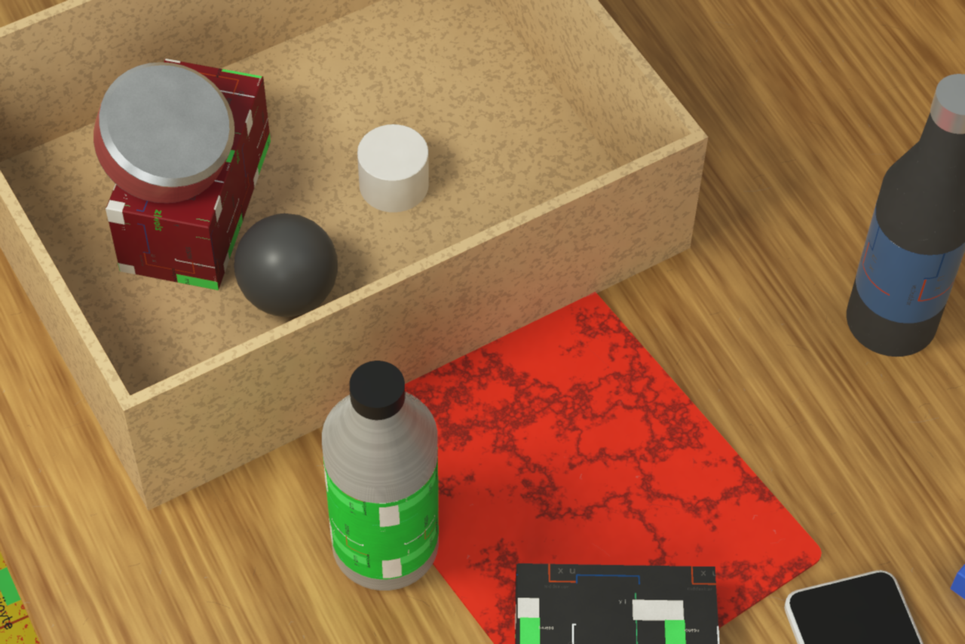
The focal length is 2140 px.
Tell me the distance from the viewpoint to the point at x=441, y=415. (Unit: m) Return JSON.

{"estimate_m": 1.36}

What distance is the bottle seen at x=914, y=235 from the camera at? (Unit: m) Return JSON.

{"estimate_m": 1.28}

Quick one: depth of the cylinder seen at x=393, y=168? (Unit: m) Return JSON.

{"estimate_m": 1.42}

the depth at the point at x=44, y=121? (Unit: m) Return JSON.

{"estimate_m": 1.46}

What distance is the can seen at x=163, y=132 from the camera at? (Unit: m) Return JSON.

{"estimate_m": 1.33}

